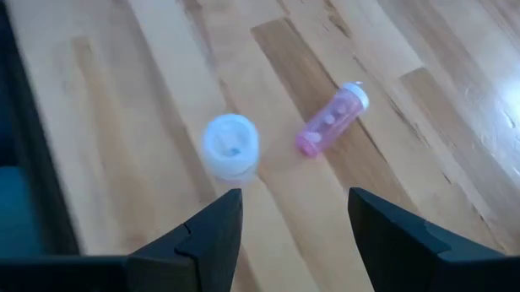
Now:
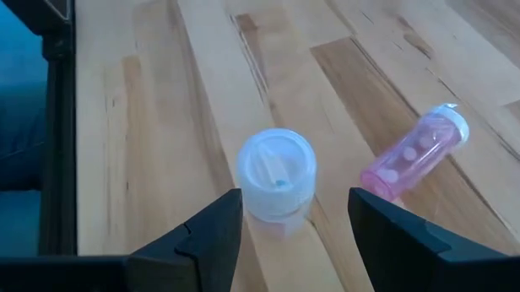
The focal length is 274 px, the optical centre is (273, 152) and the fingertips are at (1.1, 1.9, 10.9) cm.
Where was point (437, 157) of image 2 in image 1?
[348, 120]
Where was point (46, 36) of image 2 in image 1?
out of view
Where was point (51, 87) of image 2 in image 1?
[2, 74]
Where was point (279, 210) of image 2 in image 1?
[235, 171]
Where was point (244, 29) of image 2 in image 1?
[189, 8]
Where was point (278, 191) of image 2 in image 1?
[234, 158]
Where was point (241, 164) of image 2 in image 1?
[204, 142]
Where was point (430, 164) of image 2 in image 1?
[343, 126]
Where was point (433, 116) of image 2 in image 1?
[346, 92]
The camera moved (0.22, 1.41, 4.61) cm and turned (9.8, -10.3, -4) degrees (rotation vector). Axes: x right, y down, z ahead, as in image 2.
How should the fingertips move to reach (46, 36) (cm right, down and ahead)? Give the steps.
In image 1: out of view, so can't triangulate
Depth by eye ≈ 22.8 cm
Right of the camera ≈ -19.1 cm
Down from the camera ≈ -9.8 cm
From the fingertips = (right, down, depth) - fingertips = (-19.1, -9.8, 22.8) - (1.1, 1.9, 10.9) = (-20.2, -11.7, 11.9) cm
Is that point where the fingertips would close? no
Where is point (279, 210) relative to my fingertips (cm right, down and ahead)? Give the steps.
In image 1: (235, 171)
Lens distortion: small
Without the rotation = (235, 171) rotated by (-9.8, 10.3, 4) degrees = (281, 218)
Shift in y = 218 - 210 = 8 px, too small to triangulate
Depth by eye ≈ 10.6 cm
Right of the camera = (x - centre x) * depth / focal length = (279 - 273) * 10.6 / 274 = 0.2 cm
Down from the camera = (y - centre y) * depth / focal length = (210 - 152) * 10.6 / 274 = 2.2 cm
From the fingertips = (right, down, depth) - fingertips = (0.2, 2.2, 10.6) - (1.1, 1.9, 10.9) = (-0.9, 0.3, -0.3) cm
Is that point where the fingertips would close? yes
